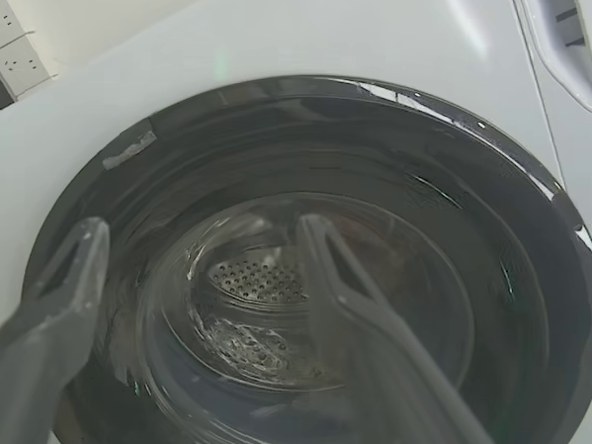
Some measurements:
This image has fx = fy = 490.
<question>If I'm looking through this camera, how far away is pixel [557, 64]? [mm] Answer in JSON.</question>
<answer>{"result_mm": 391}</answer>
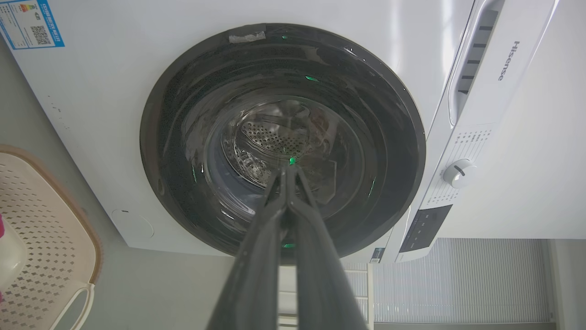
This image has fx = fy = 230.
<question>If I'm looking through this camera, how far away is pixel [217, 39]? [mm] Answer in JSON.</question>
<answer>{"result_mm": 302}</answer>
